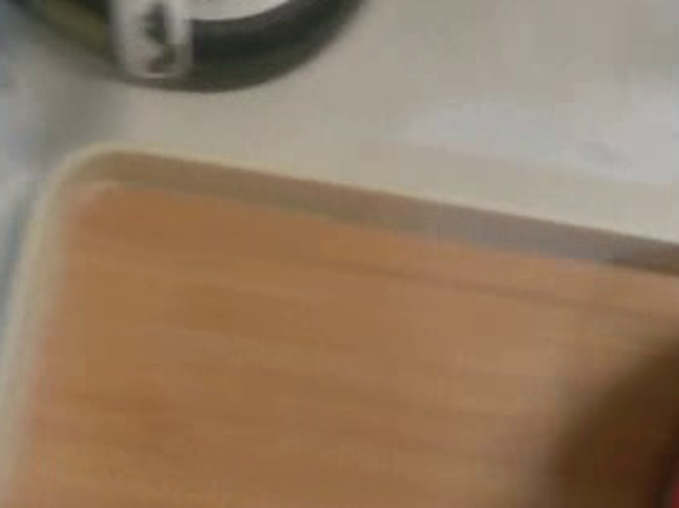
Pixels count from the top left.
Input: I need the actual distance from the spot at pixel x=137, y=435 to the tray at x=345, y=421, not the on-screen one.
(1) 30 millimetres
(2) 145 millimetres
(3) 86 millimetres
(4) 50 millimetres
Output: (4) 50 millimetres
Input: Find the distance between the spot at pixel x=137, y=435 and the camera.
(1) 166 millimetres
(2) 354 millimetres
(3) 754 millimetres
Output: (2) 354 millimetres
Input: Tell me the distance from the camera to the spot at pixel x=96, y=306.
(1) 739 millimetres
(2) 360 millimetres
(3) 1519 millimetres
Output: (2) 360 millimetres
